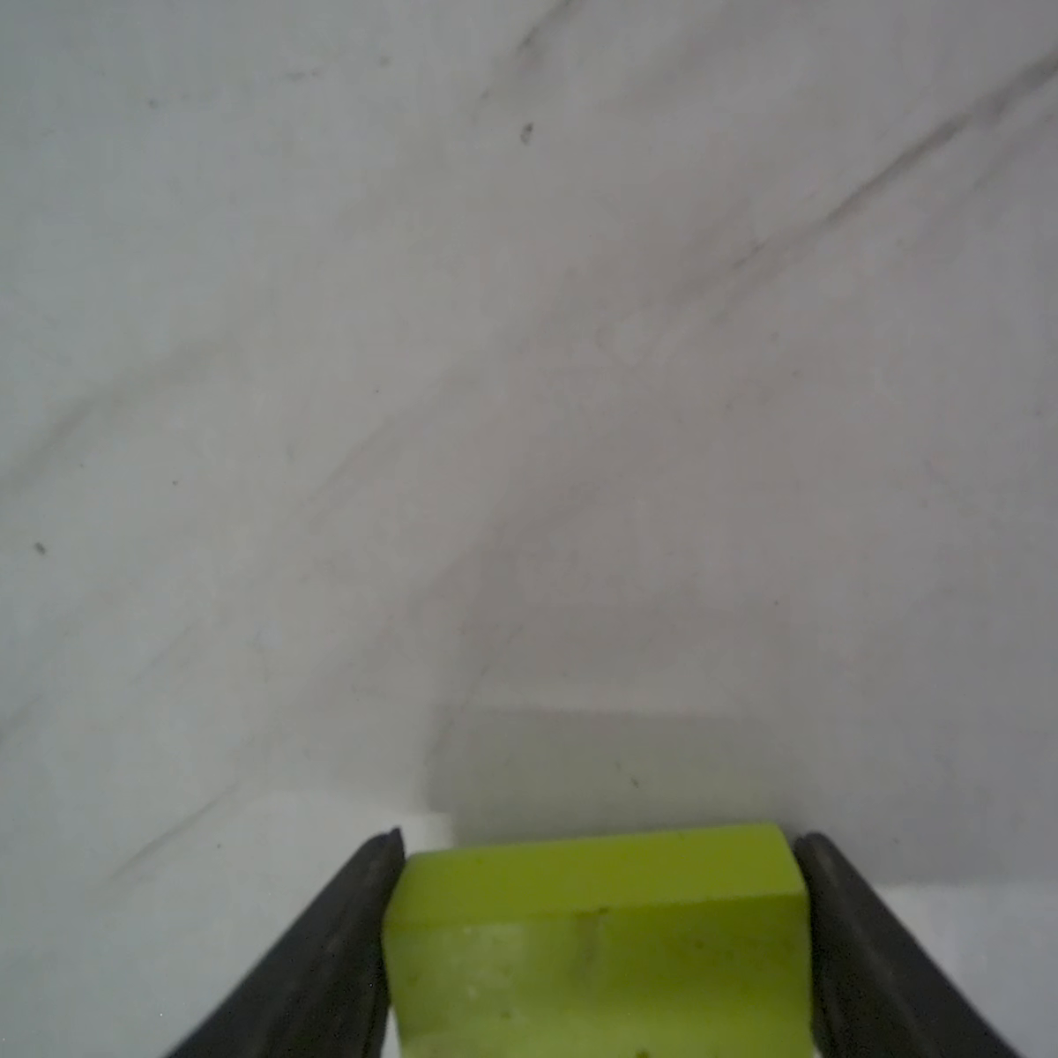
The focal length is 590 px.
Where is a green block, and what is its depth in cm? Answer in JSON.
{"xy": [629, 945], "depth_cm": 8.2}
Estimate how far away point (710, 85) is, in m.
0.083
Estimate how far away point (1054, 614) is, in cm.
8.7
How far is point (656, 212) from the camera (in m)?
0.086
